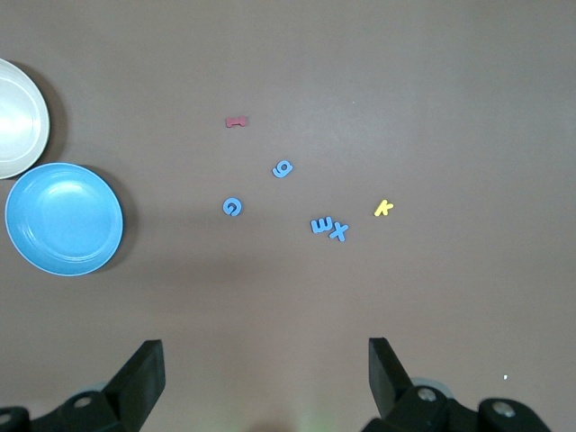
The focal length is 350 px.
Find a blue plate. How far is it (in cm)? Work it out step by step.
Location: (65, 224)
Edge pixels: (5, 219), (121, 219)
Apparent size = 121 − 5 = 116 px
Real size ≈ 18.9 cm
Depth = focal length × real size / apparent size = 350 × 18.9 / 116 = 57.0 cm
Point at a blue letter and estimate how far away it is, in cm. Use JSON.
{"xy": [279, 171], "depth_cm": 61.6}
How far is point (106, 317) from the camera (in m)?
0.65
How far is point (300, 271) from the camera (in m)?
0.65
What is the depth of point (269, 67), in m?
0.59
